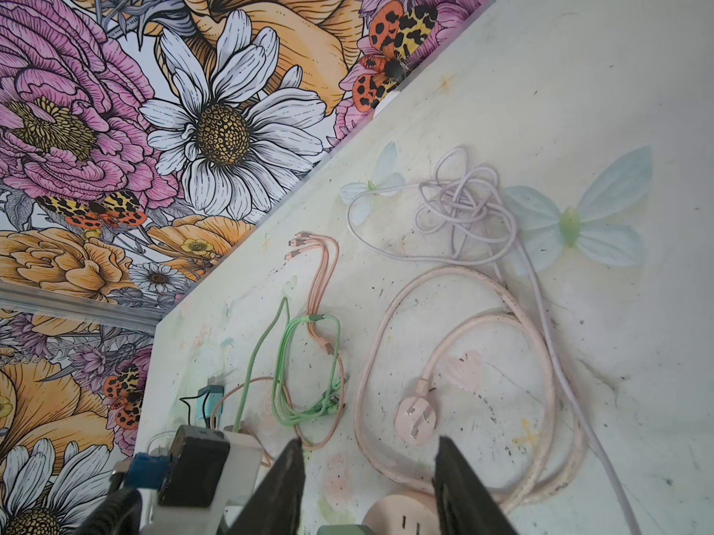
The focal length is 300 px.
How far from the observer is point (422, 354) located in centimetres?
28.4

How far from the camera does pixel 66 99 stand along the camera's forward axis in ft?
1.416

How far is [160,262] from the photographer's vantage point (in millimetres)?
723

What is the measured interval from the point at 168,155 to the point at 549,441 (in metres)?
0.613

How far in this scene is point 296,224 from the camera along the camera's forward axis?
0.514 metres

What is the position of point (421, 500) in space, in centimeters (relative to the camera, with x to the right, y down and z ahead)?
(5.1, 17.0, 22.2)

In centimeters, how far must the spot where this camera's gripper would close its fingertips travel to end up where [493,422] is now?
18.0

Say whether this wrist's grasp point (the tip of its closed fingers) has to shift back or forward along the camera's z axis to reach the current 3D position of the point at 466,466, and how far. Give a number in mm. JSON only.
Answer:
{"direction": "back", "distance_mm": 17}

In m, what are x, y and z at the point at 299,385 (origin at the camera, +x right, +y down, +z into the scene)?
(-0.075, 0.147, 0.390)

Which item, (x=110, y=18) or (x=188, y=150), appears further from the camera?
(x=188, y=150)

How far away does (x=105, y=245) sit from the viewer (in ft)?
2.146

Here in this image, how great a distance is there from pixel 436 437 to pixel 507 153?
257 millimetres

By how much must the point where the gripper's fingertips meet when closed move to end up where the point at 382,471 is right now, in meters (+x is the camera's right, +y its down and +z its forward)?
(0.019, 0.109, 0.157)

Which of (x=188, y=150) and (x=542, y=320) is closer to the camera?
(x=542, y=320)

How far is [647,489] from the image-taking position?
0.162 meters

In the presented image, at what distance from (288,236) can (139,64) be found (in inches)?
10.91

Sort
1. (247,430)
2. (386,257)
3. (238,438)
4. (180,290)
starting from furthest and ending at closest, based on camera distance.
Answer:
(180,290) → (247,430) → (386,257) → (238,438)

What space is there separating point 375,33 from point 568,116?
27.9 cm

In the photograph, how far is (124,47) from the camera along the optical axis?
39.5 centimetres

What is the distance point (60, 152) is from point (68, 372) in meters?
0.519

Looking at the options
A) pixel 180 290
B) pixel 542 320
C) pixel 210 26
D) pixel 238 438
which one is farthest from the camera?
pixel 180 290

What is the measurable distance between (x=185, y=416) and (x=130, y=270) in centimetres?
36.6

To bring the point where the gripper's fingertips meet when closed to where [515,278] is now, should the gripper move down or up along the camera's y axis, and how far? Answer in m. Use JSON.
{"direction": "up", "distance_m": 0.045}

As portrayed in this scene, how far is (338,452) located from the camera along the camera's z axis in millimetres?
315

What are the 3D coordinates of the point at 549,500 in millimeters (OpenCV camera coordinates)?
(130, 147, 189)

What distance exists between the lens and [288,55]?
0.422 metres
